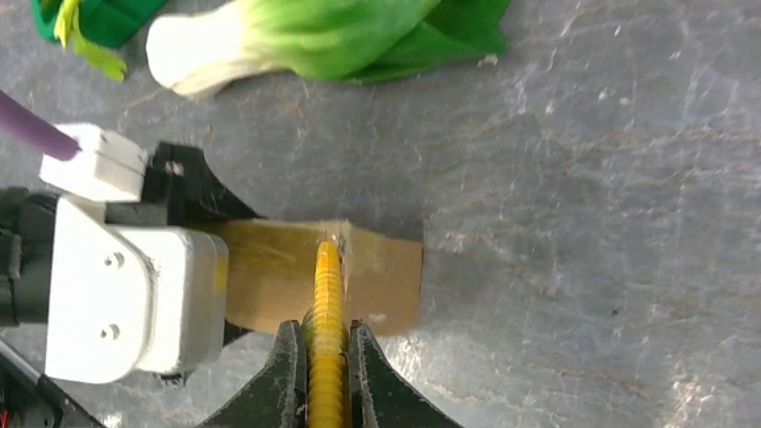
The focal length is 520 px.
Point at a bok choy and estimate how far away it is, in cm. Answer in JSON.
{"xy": [327, 17], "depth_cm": 27.0}
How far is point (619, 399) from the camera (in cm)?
24.8
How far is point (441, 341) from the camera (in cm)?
29.4
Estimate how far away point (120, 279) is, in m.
0.141
